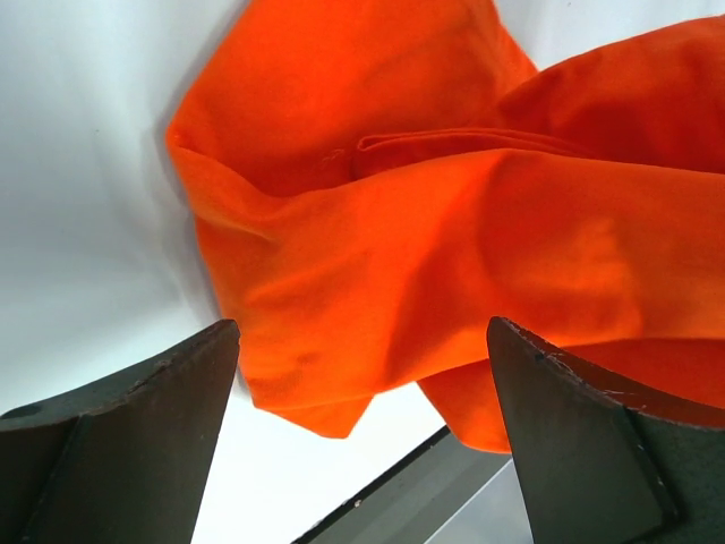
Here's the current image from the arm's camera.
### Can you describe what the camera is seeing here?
A crumpled, folded piece of bright orange fabric lies on a smooth white surface. Two dark gripper fingers reach in from the lower left and lower right. Beyond the edge of the white surface, a grey area shows at the bottom.

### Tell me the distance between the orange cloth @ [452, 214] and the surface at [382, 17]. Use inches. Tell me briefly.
I get 3 inches.

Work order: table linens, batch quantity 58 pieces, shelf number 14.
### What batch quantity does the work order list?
The work order lists a batch quantity of 58 pieces.

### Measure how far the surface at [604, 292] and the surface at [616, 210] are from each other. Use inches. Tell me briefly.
Somewhere around 1 inch.

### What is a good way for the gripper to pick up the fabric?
Pinch a raised fold and lift gently.

